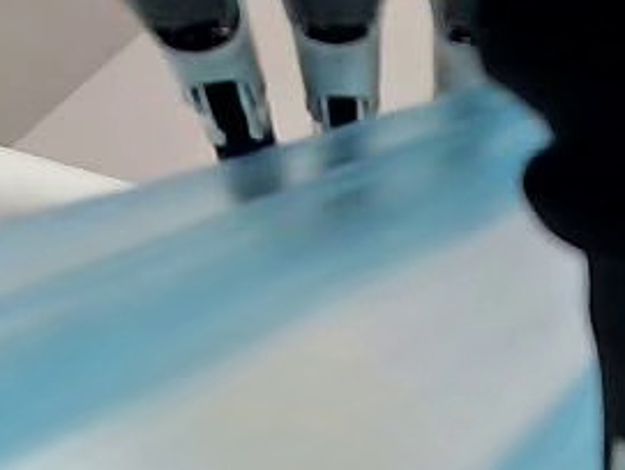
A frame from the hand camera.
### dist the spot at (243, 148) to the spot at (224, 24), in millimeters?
Straight line: 42 mm.

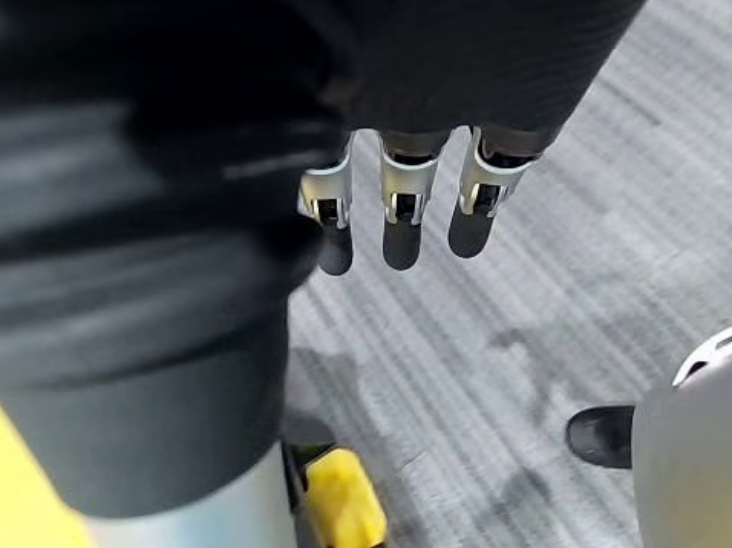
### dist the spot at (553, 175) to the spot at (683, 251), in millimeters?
Straight line: 181 mm.

